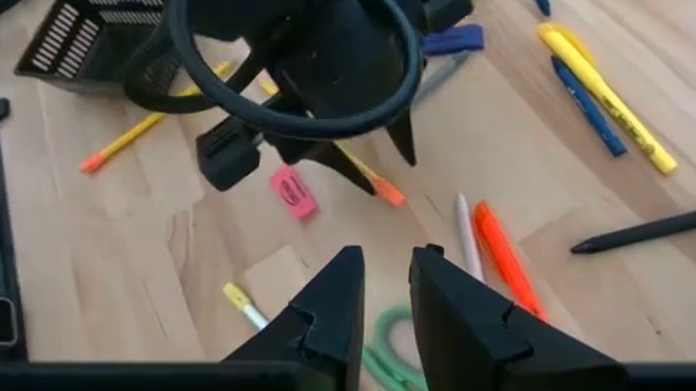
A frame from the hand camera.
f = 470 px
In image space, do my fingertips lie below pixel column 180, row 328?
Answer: No.
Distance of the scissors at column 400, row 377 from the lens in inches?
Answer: About 11.3 in from the camera.
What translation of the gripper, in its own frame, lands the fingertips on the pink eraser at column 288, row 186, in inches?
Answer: Shift 2.2 in to the left, 2.9 in down and 9.6 in forward.
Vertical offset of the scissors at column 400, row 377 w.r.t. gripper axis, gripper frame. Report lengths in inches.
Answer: Nudge it 6.1 in down.
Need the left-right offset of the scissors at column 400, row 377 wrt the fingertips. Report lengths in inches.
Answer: Best guess: 0.9 in to the right.
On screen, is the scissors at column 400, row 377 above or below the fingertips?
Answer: In the shot, the scissors at column 400, row 377 is below the fingertips.
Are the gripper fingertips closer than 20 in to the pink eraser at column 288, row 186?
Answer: yes
